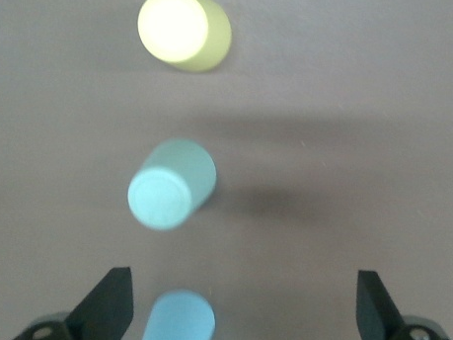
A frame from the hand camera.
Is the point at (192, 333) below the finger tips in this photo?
yes

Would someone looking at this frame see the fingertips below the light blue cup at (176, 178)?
yes

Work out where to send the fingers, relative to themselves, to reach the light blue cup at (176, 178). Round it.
7 centimeters to the left, 1 centimeter up and 16 centimeters forward

